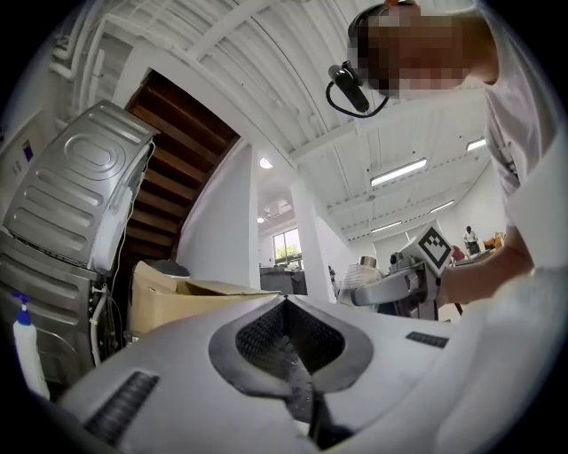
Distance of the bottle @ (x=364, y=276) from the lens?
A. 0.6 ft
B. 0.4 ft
A
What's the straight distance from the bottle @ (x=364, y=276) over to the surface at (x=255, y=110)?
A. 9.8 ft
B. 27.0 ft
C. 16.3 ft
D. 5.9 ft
D
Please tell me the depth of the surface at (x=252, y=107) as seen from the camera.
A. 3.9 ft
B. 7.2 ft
A
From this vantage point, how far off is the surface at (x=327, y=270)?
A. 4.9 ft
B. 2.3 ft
A
